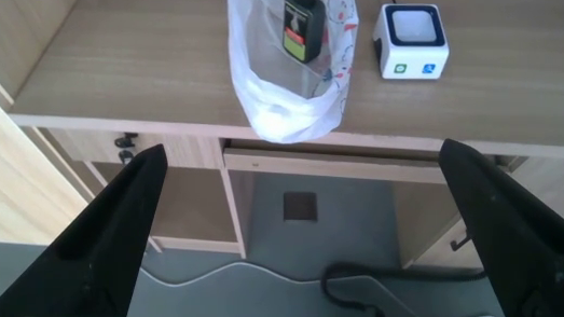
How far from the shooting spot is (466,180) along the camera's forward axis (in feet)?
0.36

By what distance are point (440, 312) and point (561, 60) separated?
2.491 ft

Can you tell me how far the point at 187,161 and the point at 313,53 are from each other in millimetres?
282

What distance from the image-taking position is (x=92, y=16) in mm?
647

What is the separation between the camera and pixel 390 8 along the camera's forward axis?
0.58 meters

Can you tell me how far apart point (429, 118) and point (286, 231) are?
0.73m

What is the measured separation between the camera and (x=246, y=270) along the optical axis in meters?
1.09

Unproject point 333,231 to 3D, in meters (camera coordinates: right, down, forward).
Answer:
(0.169, 0.242, 1.175)

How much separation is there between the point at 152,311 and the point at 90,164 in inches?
21.63

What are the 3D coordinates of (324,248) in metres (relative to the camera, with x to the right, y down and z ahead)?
(0.133, 0.290, 1.140)

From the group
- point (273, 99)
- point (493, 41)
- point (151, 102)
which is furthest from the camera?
point (493, 41)

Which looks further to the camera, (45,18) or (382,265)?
(382,265)

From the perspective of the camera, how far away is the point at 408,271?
111.1 cm

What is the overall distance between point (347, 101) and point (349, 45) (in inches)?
3.23

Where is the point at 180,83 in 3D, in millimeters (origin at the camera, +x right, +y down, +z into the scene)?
(-160, -117, 556)

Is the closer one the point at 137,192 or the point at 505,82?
the point at 137,192

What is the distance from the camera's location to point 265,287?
106.0cm

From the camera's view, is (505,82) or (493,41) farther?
(493,41)

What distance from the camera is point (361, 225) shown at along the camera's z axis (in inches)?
46.97

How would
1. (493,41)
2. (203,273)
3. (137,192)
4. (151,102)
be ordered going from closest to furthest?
(137,192) < (151,102) < (493,41) < (203,273)

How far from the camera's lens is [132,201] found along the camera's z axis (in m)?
0.10

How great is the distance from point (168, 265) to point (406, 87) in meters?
0.88

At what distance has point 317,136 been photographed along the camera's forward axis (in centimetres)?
49.4
